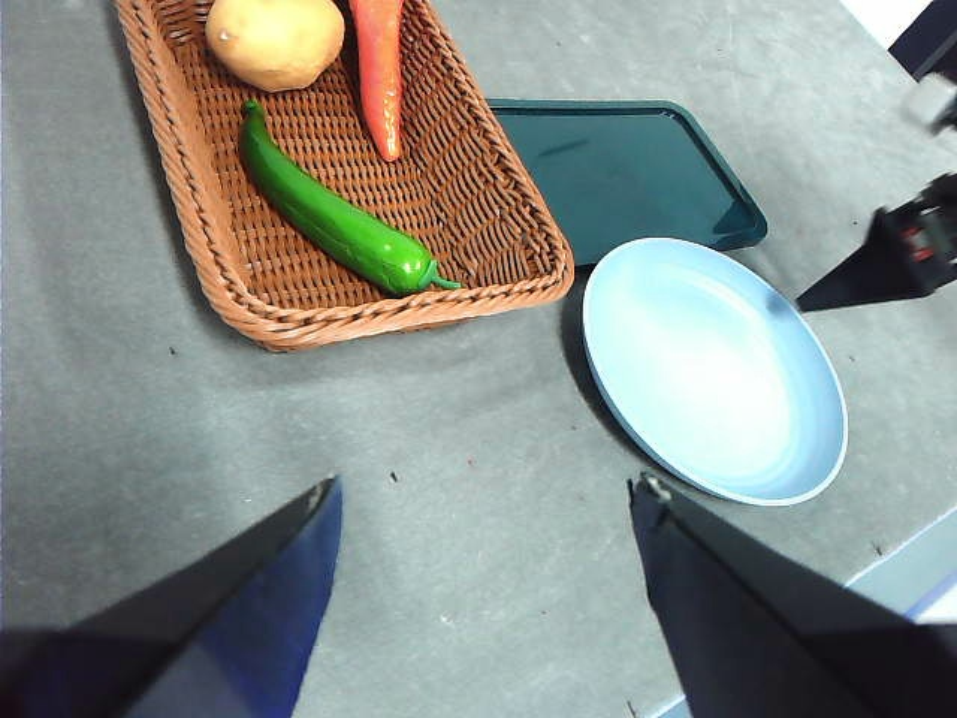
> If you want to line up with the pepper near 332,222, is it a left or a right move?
left
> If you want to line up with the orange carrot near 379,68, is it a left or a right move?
left
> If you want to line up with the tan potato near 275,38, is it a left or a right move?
left
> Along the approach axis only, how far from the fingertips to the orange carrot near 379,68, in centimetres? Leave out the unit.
34.9
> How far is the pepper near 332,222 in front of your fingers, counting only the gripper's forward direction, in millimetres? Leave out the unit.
250
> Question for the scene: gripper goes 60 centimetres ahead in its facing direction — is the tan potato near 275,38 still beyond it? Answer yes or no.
No
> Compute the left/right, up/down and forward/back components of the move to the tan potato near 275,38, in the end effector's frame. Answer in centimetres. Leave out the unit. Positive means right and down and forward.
-12.1, -10.7, 31.0
